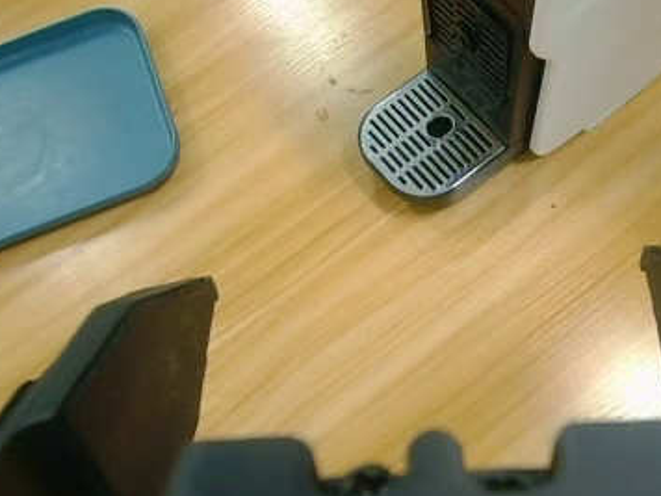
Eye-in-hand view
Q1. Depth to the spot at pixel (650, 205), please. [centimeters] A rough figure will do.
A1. 34

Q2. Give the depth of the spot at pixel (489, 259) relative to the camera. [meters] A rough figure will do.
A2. 0.35

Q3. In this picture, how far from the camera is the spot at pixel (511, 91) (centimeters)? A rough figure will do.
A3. 32

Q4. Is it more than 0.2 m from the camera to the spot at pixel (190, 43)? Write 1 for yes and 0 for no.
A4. 1

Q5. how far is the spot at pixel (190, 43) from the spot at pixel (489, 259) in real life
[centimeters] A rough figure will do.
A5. 29

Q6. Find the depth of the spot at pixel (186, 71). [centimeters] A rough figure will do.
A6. 46

